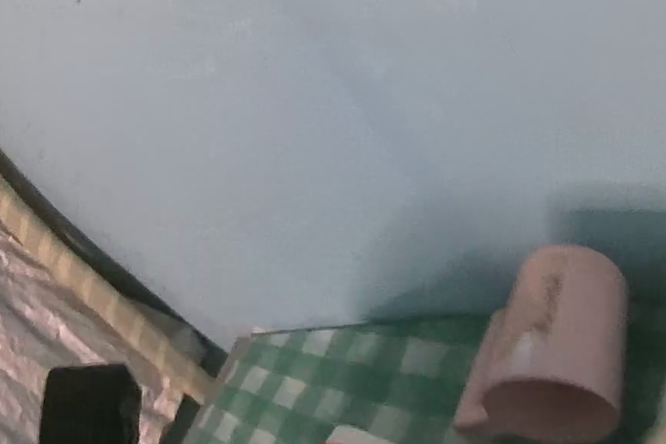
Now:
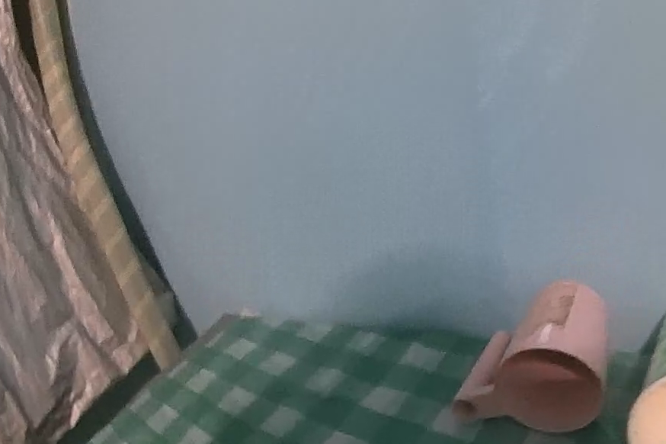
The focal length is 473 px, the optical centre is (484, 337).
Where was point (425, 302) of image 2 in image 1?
[413, 290]
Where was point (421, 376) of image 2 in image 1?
[424, 385]
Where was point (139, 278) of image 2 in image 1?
[149, 331]
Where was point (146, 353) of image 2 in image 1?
[183, 395]
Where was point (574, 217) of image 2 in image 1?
[539, 165]
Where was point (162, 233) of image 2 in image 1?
[154, 279]
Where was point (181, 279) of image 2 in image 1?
[190, 313]
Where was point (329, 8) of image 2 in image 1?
[168, 26]
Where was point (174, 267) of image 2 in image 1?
[180, 304]
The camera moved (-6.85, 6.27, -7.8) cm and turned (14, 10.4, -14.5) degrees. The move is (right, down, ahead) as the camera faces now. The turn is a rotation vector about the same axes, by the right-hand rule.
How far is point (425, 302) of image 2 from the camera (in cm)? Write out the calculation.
Match in image 1: (413, 290)
Lens distortion: small
Corrected for the turn = (413, 290) rotated by (-14, -10.4, 14.5) degrees = (322, 377)
Shift in x = 322 - 425 = -103 px
Pixels from centre = 322 - 484 = -162 px
Depth = (focal length * move right - pixels from centre * move ahead) / shift = (473 * (-6.85) - (-162) * (-7.8)) / (-103) = (-3240.05 - 1263.6) / (-103) = -4503.65 / (-103) = 43.7 cm
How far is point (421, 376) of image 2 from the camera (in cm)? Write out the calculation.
Match in image 1: (424, 385)
Lens distortion: small
Corrected for the turn = (424, 385) rotated by (-14, -10.4, 14.5) degrees = (301, 481)
Shift in x = 301 - 421 = -120 px
Pixels from centre = 301 - 484 = -183 px
Depth = (focal length * move right - pixels from centre * move ahead) / shift = (473 * (-6.85) - (-183) * (-7.8)) / (-120) = (-3240.05 - 1427.4) / (-120) = -4667.45 / (-120) = 38.9 cm
